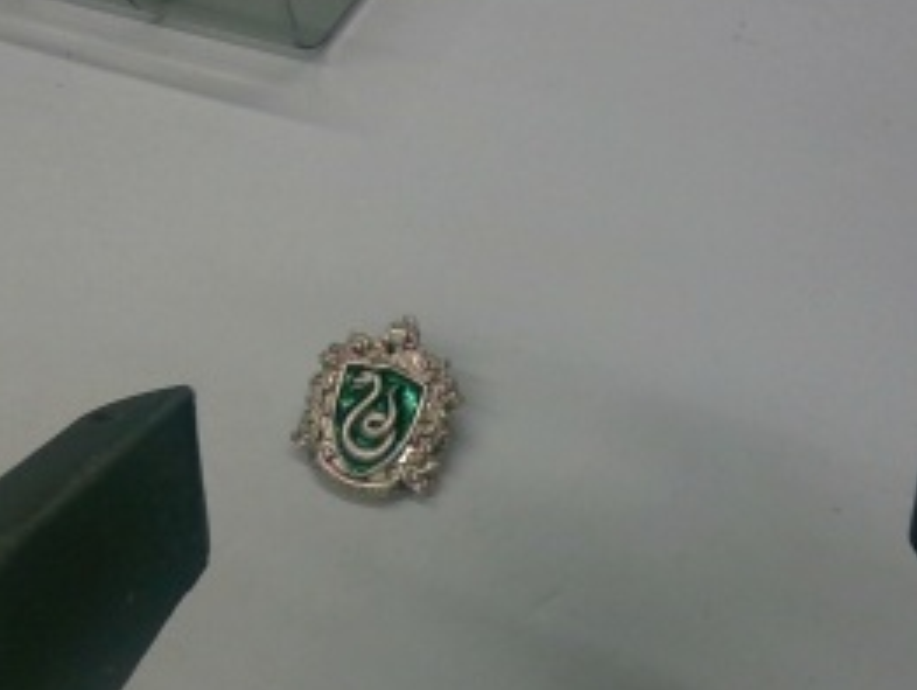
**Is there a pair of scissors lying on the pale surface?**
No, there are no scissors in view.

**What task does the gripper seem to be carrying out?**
It seems to be lining up to pick up the small ornate crest-shaped pin from the pale surface.

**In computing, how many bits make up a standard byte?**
A standard byte is made up of eight bits.

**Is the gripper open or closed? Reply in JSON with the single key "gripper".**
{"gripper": "open"}

